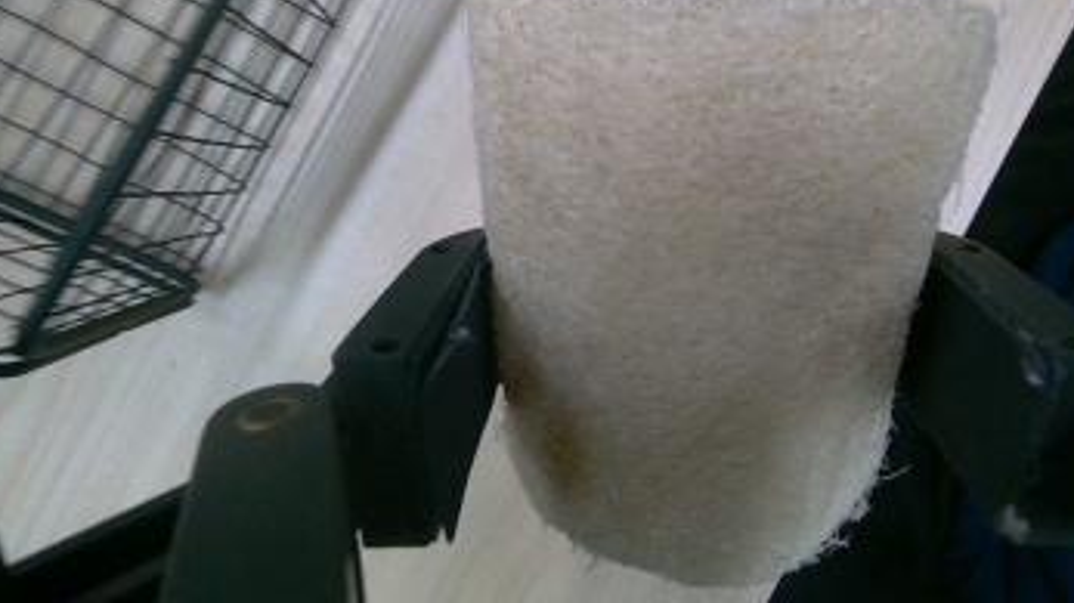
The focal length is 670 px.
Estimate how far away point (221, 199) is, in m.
0.191
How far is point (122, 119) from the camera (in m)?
0.183
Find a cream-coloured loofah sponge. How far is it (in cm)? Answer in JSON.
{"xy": [722, 122], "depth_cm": 6.2}
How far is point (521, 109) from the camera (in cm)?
6.7
